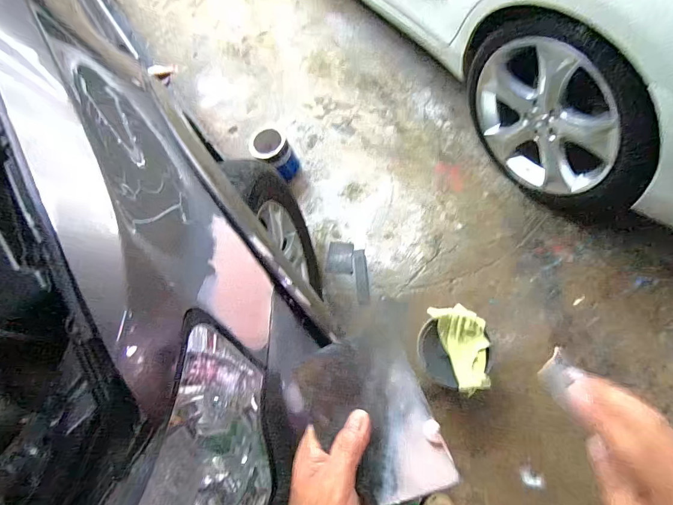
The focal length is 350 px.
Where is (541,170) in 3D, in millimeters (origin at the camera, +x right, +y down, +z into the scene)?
(774, -310, 1316)

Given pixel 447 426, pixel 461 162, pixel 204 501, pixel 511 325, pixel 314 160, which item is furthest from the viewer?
pixel 314 160

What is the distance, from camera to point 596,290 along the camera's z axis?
1.255 meters

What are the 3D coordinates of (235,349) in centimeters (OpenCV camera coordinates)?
(-14.8, 14.2, 50.9)

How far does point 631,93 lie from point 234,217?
40.63 inches

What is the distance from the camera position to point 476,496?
3.737 feet

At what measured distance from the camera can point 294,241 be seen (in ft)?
4.181

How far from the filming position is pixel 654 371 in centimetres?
117.2

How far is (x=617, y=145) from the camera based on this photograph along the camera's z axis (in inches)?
38.53

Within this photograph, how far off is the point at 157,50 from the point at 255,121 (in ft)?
3.380

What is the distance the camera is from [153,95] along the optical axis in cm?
69.4

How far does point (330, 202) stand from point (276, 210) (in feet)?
1.695

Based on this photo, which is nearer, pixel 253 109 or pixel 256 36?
pixel 253 109

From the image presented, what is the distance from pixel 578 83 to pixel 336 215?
37.62 inches

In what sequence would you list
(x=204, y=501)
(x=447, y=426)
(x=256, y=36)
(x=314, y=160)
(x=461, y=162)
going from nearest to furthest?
(x=204, y=501)
(x=447, y=426)
(x=461, y=162)
(x=314, y=160)
(x=256, y=36)

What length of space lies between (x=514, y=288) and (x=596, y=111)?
634mm

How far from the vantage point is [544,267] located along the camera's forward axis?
4.248ft

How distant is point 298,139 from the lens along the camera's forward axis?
5.757 ft

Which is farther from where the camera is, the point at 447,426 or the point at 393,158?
the point at 393,158

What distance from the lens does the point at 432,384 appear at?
119.6 cm

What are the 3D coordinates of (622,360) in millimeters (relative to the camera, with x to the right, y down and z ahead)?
(997, 375, 1211)

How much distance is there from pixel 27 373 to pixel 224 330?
31.0 centimetres

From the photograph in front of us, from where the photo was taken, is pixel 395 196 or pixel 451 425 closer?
pixel 451 425
